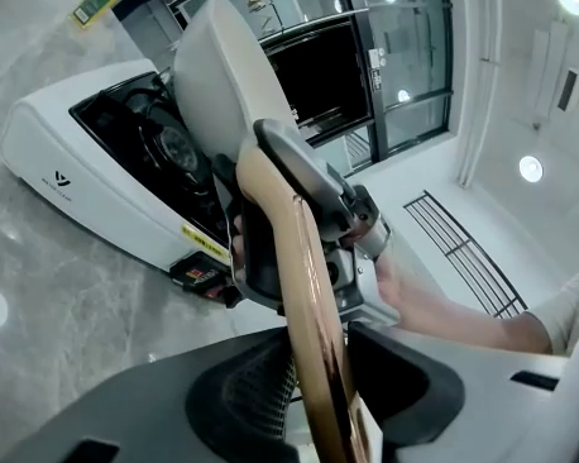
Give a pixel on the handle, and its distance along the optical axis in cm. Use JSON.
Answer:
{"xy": [310, 295], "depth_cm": 8.4}

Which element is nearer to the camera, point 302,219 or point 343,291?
point 302,219

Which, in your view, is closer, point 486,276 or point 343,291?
point 343,291

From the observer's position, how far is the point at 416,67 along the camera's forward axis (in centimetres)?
199.5

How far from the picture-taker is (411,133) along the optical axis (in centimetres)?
271.4

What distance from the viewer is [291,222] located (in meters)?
0.098

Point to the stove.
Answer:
[81,167]

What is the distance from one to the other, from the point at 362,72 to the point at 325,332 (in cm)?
293.5

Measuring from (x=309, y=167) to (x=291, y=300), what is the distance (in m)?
0.087

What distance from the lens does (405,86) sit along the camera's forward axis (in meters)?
2.201

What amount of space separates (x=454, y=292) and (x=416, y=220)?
1.462 m

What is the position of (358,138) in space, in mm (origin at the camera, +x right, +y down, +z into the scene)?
(1048, -1489, 2713)

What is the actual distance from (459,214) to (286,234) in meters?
4.049

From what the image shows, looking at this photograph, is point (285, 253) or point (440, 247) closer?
point (285, 253)

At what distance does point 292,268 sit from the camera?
91 millimetres

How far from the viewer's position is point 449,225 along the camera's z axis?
105.85 inches

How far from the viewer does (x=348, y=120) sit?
247.1 centimetres

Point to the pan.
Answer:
(226, 65)

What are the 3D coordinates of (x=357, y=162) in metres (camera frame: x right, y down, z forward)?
(1.106, -1.173, 2.961)

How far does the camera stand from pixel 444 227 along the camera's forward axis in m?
2.725
